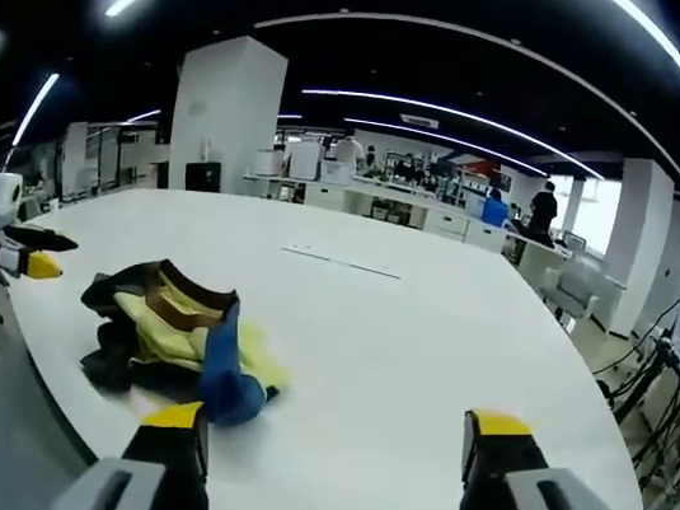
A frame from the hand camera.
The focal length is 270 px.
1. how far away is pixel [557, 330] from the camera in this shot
0.443 m
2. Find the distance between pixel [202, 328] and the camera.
0.221 m
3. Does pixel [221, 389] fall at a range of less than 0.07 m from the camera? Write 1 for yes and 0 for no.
0
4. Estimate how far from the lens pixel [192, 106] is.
2.579 m
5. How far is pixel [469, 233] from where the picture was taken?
2.277 m
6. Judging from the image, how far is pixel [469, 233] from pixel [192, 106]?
3.420 m
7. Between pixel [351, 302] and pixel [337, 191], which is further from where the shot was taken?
pixel [337, 191]
